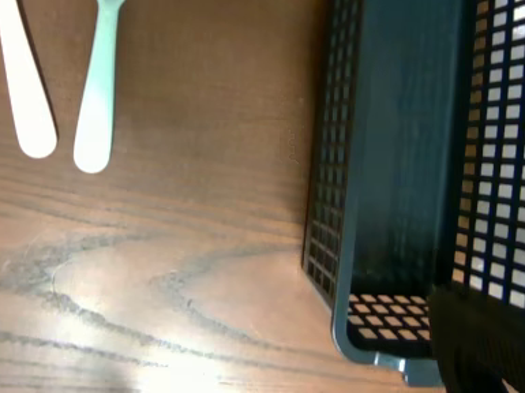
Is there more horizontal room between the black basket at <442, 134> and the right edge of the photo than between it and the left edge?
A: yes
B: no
B
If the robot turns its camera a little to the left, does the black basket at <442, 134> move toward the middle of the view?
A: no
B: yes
A
